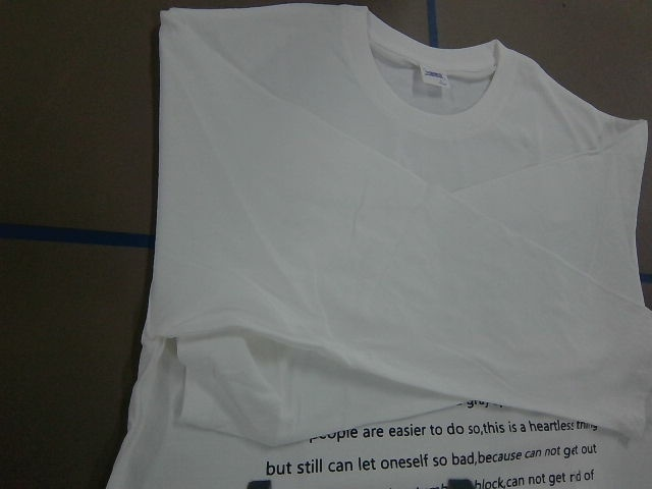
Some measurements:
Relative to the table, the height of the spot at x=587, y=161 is 0 mm.
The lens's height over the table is 355 mm.
